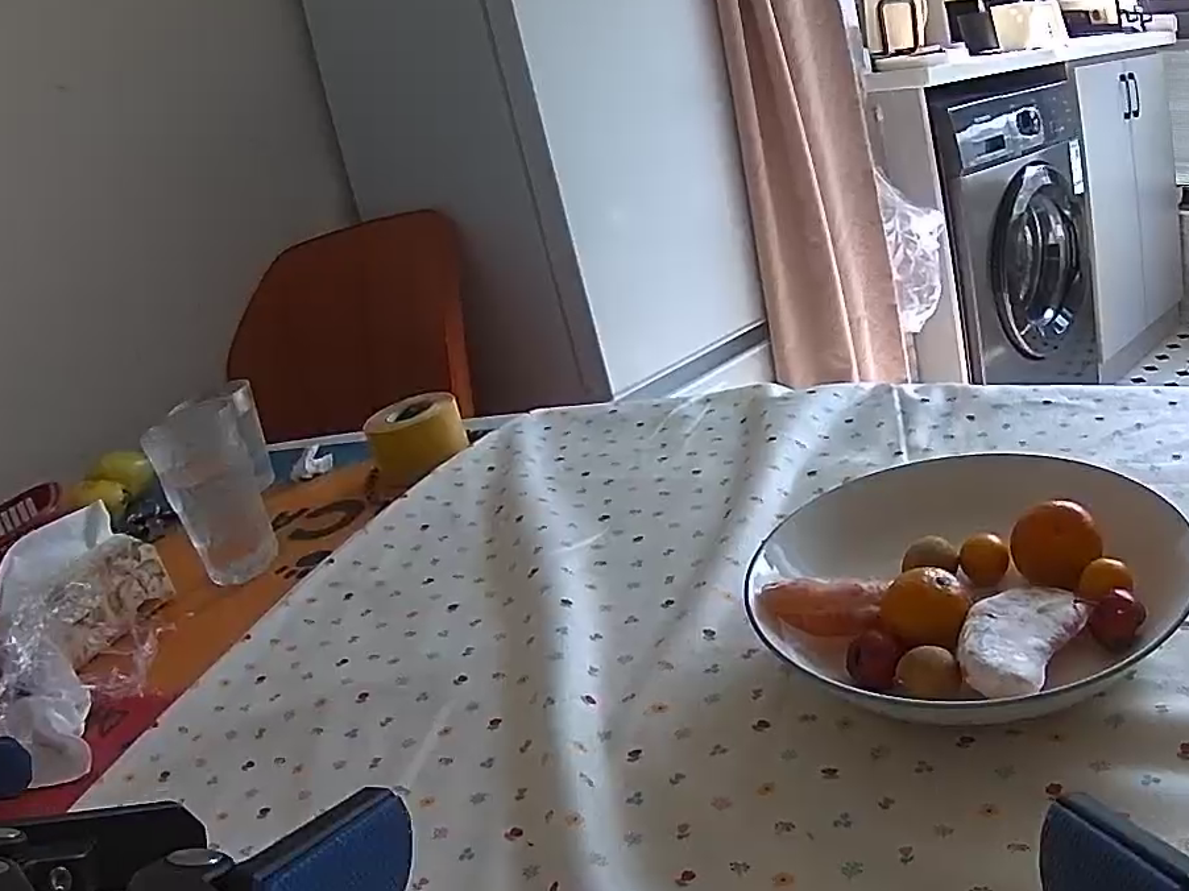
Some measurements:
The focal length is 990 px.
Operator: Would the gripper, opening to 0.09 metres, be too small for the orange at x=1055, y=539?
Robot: no
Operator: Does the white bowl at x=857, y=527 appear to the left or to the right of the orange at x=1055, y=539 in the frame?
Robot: left
